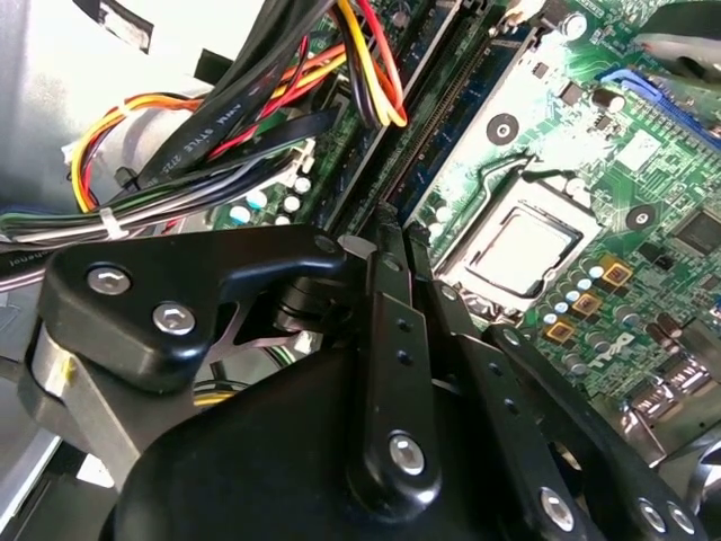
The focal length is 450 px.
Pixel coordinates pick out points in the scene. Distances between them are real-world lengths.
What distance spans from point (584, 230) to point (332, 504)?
0.534 feet

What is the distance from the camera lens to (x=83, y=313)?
0.07 metres

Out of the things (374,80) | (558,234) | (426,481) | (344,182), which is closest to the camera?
(426,481)

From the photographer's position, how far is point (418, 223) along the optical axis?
0.586 feet

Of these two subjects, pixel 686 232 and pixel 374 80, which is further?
pixel 686 232

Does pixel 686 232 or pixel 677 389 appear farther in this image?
pixel 677 389

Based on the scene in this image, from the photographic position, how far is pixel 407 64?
136 mm

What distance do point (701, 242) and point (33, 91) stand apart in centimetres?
28.3

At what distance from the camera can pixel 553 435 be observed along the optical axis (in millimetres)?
101

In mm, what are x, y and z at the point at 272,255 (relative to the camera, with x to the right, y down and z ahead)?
(-19, -3, 99)

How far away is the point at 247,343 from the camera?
0.11 m

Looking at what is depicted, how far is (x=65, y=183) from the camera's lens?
194 millimetres

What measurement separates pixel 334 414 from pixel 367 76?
68 mm

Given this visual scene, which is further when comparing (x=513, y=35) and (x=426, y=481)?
(x=513, y=35)

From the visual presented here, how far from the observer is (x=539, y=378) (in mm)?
107

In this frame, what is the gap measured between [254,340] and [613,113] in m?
0.15

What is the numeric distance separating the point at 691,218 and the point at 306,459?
0.20 metres

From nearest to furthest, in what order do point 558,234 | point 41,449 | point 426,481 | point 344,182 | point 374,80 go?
point 426,481 < point 374,80 < point 41,449 < point 344,182 < point 558,234

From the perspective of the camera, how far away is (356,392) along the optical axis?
0.08 meters

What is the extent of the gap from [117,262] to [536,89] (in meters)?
0.15

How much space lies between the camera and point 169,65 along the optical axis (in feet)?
0.36

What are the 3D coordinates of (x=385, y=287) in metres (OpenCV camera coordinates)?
(0.007, 0.005, 0.110)

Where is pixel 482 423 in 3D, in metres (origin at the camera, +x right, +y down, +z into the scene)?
(0.022, 0.028, 0.079)
